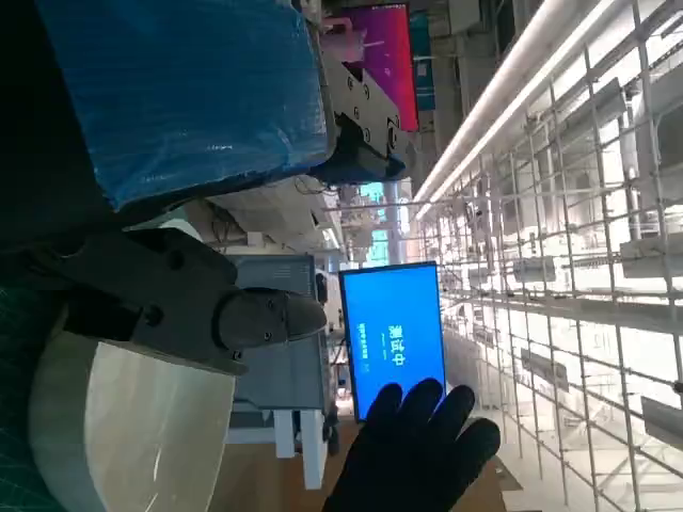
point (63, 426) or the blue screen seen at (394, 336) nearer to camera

Point (63, 426) is closer.

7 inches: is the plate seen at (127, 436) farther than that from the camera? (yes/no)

Yes.

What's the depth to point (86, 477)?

It's about 227 millimetres away.

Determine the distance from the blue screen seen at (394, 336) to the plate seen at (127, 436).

approx 1256 millimetres

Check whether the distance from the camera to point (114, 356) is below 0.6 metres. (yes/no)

Yes.

